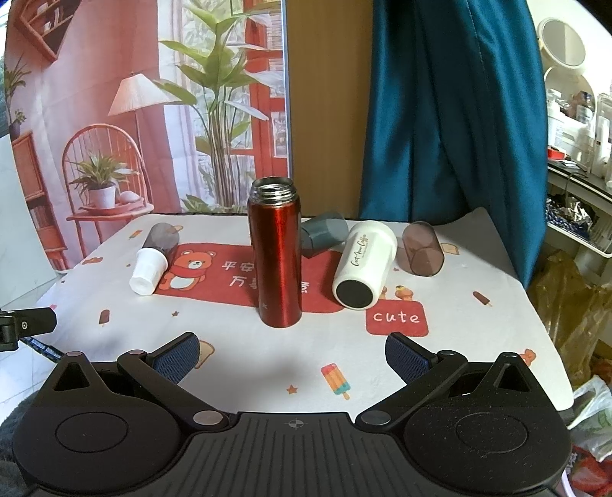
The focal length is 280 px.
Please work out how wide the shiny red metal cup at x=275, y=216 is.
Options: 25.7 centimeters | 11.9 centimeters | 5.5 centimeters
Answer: 5.5 centimeters
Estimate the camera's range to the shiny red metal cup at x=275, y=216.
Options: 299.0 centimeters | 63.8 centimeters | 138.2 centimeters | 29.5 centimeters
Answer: 29.5 centimeters
